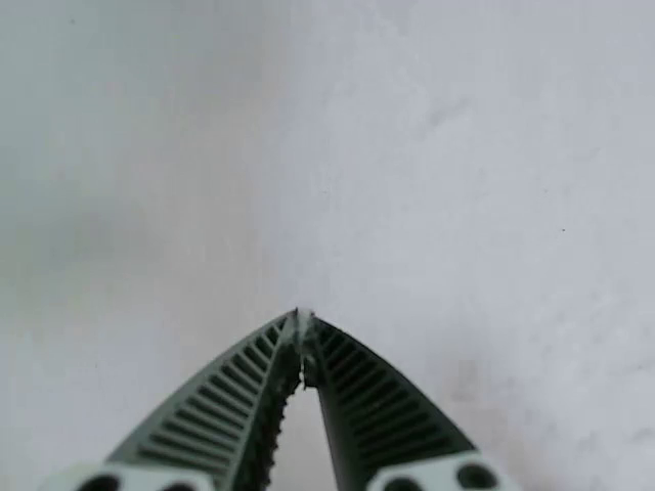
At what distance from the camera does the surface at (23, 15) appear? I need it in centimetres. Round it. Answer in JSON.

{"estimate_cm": 19}

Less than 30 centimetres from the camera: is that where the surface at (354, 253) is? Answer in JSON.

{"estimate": true}

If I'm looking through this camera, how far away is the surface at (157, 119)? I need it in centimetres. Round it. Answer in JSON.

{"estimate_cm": 19}

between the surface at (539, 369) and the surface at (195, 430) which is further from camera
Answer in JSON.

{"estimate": "surface at (539, 369)"}

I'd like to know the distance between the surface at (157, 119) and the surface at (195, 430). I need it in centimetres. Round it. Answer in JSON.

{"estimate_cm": 15}

